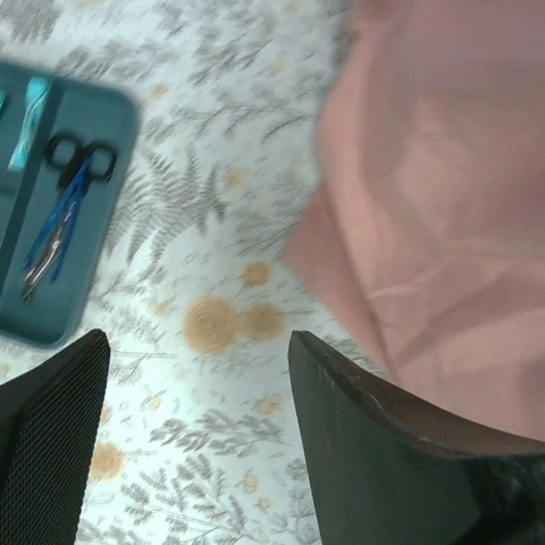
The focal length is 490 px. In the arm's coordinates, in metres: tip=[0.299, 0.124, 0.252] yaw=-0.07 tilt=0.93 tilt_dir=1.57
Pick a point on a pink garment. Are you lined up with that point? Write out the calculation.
Pink garment: pixel (542, 318)
Going straight down, the gripper lands at: (233, 317)
Gap right in the picture ≈ 0.166 m
Gap up in the picture ≈ 0.002 m
Picture right, in the arm's axes = (cos(yaw), sin(yaw)) = (cos(-0.07), sin(-0.07)) = (0.998, -0.070)
Picture up, in the arm's axes = (-sin(yaw), cos(yaw)) = (0.070, 0.998)
Move = gap right × picture right + gap up × picture up = 0.166 × (0.998, -0.070) + 0.002 × (0.070, 0.998) = (0.166, -0.010) m
New position = tip + move = (0.299, 0.124) + (0.166, -0.010) = (0.465, 0.114) m
Distance to move = √(0.166² + (-0.010)²) = 0.166 m
Lined up (within 0.02 m)? 0.166 ≥ 0.02, so no
